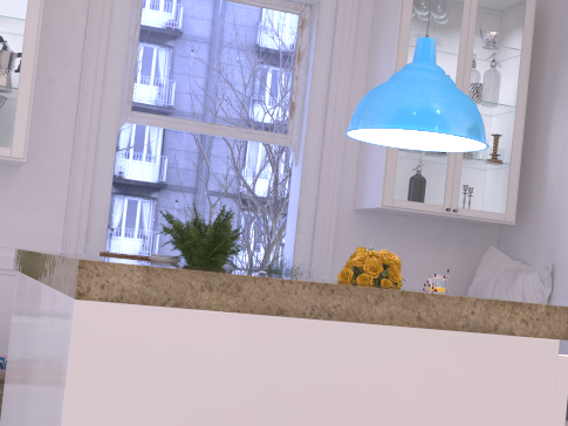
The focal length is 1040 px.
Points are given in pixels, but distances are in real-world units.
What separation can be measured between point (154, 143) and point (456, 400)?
7.74 m

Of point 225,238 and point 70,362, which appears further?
point 225,238

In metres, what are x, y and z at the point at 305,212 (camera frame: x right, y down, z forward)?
(0.12, 0.00, 5.80)

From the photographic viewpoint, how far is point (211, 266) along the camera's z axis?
5.02 m

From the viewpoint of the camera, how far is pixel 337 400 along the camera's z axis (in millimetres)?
1264

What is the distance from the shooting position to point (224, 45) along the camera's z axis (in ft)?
19.0

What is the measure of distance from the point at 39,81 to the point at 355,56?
1.72 m

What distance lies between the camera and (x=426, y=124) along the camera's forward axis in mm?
3794

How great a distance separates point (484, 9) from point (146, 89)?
6.19ft

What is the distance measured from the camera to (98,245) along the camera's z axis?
5.46 metres

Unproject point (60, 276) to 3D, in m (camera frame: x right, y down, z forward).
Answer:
(-0.28, 0.08, 1.35)

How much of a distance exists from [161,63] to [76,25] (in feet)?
1.65

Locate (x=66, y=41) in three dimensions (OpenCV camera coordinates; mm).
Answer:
(-1098, -868, 5399)

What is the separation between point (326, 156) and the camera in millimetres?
5807

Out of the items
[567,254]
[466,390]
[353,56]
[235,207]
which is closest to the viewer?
[466,390]

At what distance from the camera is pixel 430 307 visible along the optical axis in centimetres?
130

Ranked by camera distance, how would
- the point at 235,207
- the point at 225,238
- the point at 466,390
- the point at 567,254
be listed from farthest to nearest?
the point at 235,207 → the point at 567,254 → the point at 225,238 → the point at 466,390

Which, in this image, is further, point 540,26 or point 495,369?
point 540,26

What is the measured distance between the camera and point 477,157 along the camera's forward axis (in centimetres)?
565

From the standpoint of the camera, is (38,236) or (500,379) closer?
(500,379)

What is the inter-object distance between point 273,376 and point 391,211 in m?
4.48

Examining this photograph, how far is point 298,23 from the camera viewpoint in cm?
593

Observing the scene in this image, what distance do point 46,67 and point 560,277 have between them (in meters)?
2.87
